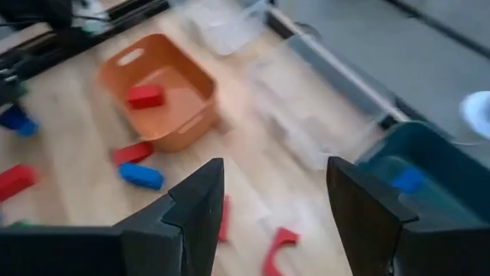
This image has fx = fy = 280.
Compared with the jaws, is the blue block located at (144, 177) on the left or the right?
left
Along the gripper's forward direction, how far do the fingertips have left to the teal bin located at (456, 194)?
22.2 cm
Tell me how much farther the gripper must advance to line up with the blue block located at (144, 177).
26.5 cm
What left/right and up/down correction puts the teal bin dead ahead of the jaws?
right: 27.7 cm and down: 16.7 cm
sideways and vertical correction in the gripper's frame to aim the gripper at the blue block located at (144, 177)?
left: 16.4 cm and down: 16.7 cm
